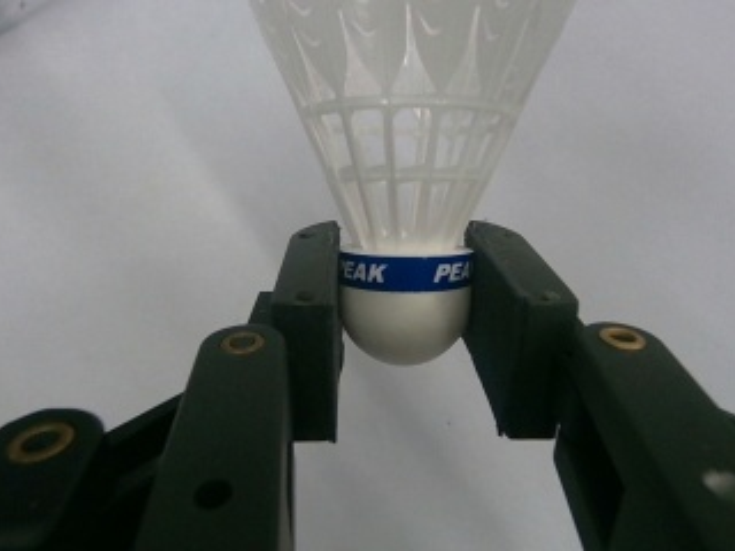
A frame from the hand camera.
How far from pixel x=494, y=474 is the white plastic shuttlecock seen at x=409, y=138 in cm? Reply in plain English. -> The distance separating the white plastic shuttlecock seen at x=409, y=138 and pixel x=494, y=474 is roughly 12.8 cm.
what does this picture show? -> it shows a shuttlecock being gripped between two dark robot gripper fingers over a plain pale surface.
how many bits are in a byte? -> eight
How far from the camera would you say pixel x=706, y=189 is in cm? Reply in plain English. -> The distance from the camera to pixel x=706, y=189 is 18.1 cm.
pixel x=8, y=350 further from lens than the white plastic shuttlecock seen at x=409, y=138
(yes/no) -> Yes
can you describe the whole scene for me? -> a dark two-fingered gripper is holding a white plastic shuttlecock by its rounded base, with the skirt pointing up toward the top of the photo. the base has a printed band around it. behind everything is a plain pale grey-white surface.
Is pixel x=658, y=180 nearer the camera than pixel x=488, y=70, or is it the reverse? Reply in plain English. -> Of pixel x=658, y=180 and pixel x=488, y=70, the lower depth value goes to pixel x=488, y=70.
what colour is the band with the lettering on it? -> blue
